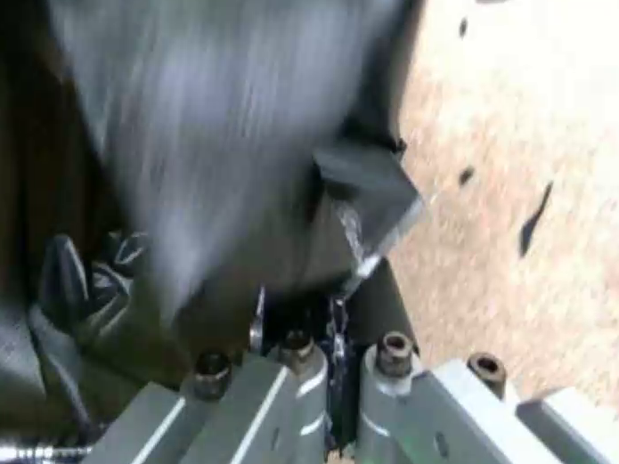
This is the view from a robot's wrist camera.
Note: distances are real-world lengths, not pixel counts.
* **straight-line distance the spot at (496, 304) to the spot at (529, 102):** 14.4 cm
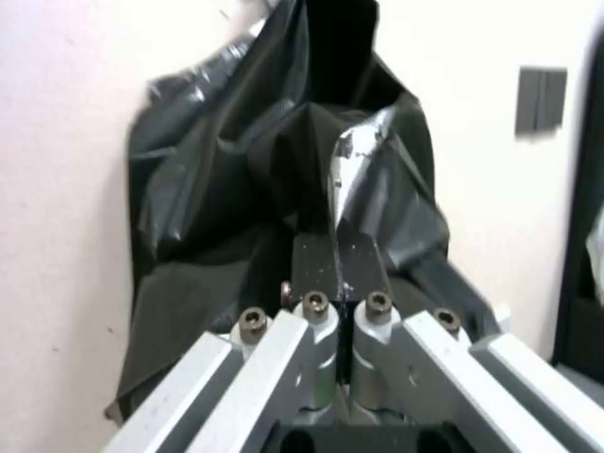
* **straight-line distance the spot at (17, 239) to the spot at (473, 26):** 53.0 cm
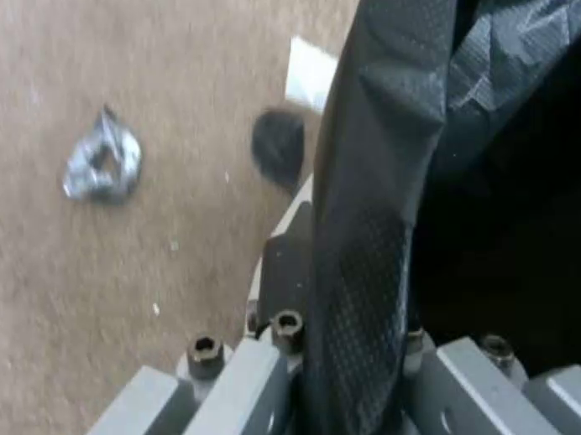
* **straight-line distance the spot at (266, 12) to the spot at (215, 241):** 18.4 cm
